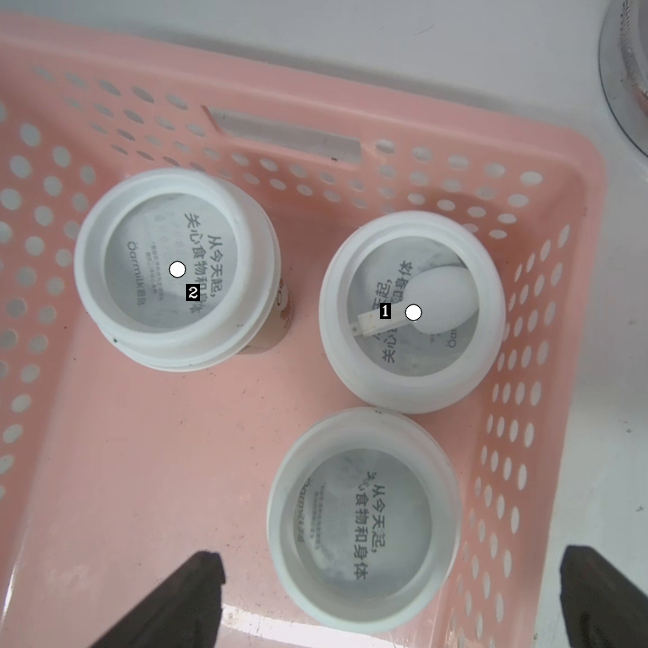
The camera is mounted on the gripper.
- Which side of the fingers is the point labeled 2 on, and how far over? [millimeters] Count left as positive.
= +76
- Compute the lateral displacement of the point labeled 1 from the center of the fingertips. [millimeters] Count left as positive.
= -13
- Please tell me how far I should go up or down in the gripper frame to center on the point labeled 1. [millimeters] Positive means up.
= +36
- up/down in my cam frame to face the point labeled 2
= up
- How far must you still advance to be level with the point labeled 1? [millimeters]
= 70
